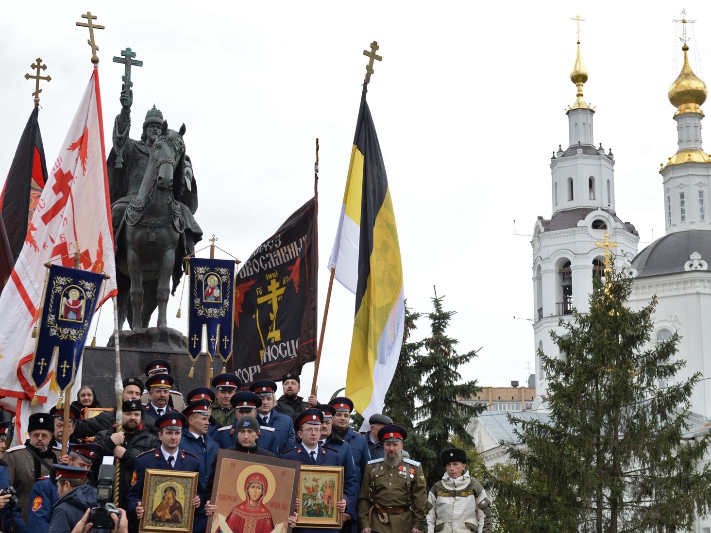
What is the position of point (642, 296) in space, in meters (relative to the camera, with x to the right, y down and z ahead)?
(16.11, 1.68, 65.25)

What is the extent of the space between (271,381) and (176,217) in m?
4.43

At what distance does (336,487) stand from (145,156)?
6936mm

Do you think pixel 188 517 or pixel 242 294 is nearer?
pixel 188 517

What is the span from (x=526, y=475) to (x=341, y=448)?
2031 centimetres

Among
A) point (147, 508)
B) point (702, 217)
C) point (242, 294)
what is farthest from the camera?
point (702, 217)

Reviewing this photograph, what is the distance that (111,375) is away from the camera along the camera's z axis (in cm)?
1441

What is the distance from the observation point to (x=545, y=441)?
96.8 ft

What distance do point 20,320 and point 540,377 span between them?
70.4 m

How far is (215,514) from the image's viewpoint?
29.1ft

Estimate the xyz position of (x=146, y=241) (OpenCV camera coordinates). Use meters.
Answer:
(-2.74, -0.32, 15.16)

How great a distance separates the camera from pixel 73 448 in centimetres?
878

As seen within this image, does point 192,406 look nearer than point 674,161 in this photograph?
Yes

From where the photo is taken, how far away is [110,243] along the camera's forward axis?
1154cm

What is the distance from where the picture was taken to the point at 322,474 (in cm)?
1013

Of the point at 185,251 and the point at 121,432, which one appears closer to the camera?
the point at 121,432

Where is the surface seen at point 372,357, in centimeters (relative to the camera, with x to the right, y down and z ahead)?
(20, 104, 1328)

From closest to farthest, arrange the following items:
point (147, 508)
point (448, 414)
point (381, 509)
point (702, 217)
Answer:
point (147, 508), point (381, 509), point (448, 414), point (702, 217)

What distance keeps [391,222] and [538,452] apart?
16.5 metres

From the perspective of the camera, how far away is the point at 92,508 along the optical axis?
730 cm

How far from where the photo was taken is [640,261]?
67272 millimetres

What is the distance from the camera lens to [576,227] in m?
79.2

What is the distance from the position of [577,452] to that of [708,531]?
25.7 metres
